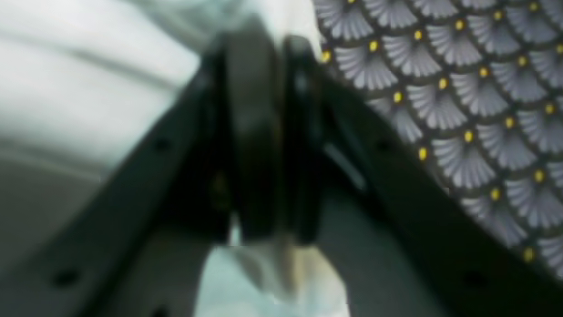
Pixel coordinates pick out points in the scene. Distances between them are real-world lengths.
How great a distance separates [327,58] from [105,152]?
0.108 metres

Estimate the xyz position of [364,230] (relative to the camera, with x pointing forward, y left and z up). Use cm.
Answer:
(7.9, -1.3, -1.1)

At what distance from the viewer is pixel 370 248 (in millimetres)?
77

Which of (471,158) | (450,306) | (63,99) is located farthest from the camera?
(471,158)

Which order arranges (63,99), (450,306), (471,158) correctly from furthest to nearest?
(471,158)
(63,99)
(450,306)

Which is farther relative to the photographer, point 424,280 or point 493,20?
point 493,20

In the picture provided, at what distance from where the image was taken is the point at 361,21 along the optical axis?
0.779ft

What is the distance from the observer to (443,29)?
25.0cm

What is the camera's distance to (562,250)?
0.752 feet

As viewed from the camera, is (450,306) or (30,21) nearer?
(450,306)

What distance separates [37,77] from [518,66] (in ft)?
0.737

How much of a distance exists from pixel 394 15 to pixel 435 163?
7.7cm

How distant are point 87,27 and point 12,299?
0.140 metres

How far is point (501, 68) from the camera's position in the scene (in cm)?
25.2

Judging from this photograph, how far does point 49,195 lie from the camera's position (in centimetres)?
16.5

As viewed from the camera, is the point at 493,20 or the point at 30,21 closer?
the point at 30,21

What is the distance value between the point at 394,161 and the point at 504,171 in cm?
17.7

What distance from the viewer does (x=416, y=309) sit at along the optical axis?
2.49 inches

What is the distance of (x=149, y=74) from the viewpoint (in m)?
0.175

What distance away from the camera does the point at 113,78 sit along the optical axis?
0.175 meters

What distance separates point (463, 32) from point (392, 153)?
19.7 cm

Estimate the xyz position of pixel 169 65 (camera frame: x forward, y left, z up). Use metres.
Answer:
(0.175, 0.040, 0.034)

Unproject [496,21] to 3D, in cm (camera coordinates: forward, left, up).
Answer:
(26.0, -11.4, 7.3)
